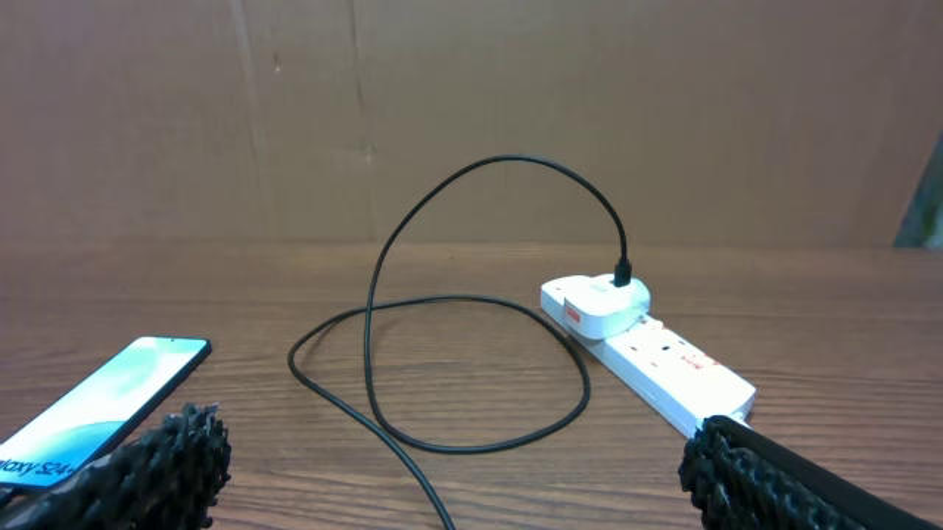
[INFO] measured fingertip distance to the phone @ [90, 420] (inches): 14.9
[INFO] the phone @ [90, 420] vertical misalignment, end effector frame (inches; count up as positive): -6.9
